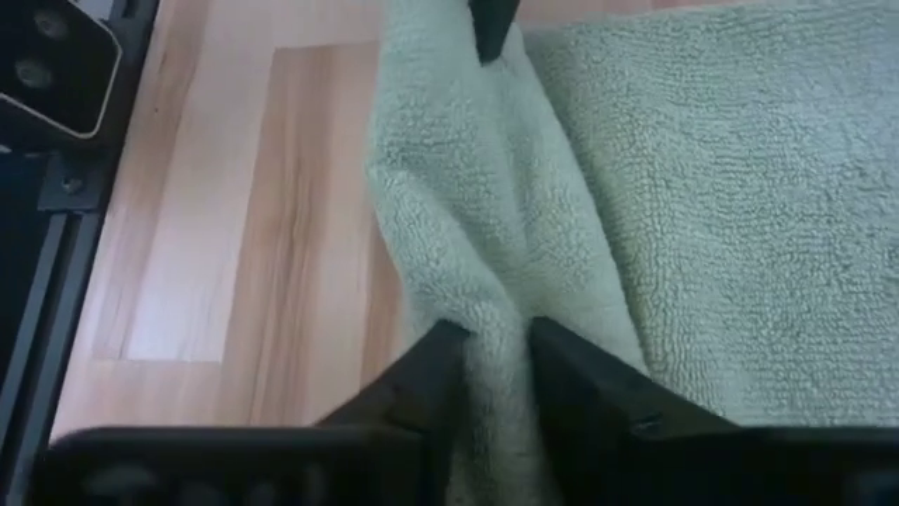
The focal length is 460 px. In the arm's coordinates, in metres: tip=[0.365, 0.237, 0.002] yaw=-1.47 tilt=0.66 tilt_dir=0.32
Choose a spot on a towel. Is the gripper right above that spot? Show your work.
Towel: pixel (635, 180)
Spot straight below the gripper: (495, 332)
Offset right in the picture ~ 0.039 m
Offset up in the picture ~ 0.042 m
Picture right, in the arm's axes = (cos(yaw), sin(yaw)) = (cos(-1.47), sin(-1.47)) = (0.101, -0.995)
Picture up, in the arm's axes = (-sin(yaw), cos(yaw)) = (0.995, 0.101)
Move = offset right * picture right + offset up * picture up = 0.039 * (0.101, -0.995) + 0.042 * (0.995, 0.101) = (0.046, -0.035) m
Goal = tip + move = (0.365, 0.237) + (0.046, -0.035) = (0.411, 0.202) m
Length of the move = sqrt(0.046**2 + (-0.035)**2) = 0.058 m
Lined up (within 0.02 m)? 0.058 >= 0.02, so no
